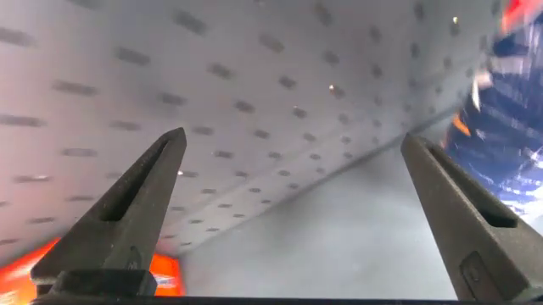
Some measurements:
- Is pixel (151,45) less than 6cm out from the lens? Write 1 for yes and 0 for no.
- 0
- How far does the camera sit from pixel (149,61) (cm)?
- 10.3cm.
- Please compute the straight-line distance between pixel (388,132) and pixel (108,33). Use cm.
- 18.6cm.
